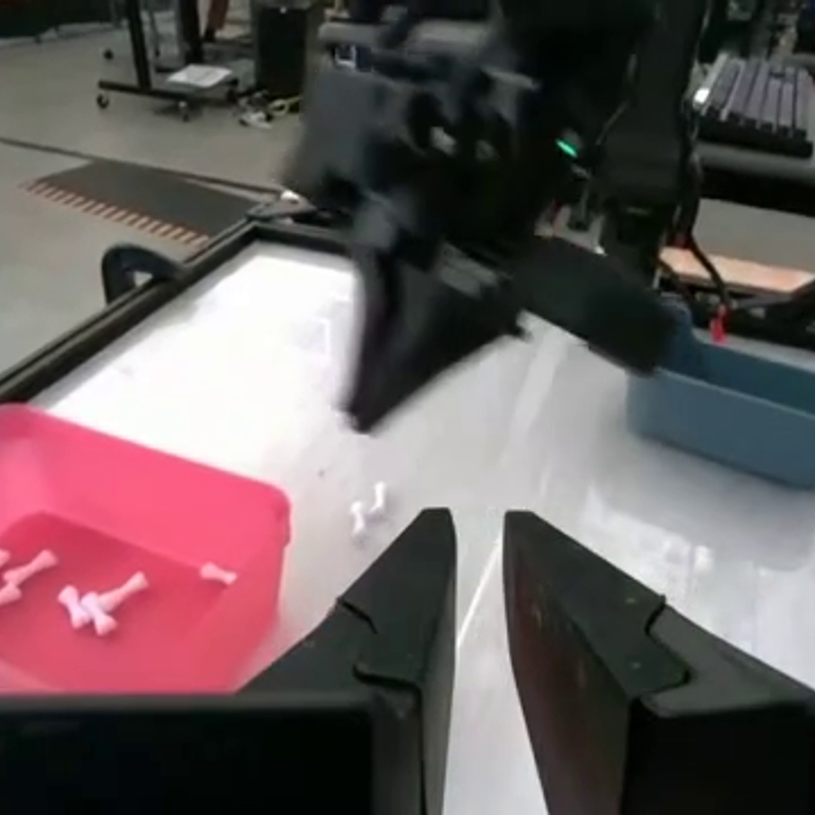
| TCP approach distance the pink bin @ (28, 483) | 26.8 cm |
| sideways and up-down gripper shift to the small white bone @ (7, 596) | 21.0 cm to the left and 15.1 cm down |
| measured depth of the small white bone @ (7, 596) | 35.8 cm |
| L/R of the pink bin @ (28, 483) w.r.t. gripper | left |
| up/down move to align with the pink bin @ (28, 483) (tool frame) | 11.8 cm down |
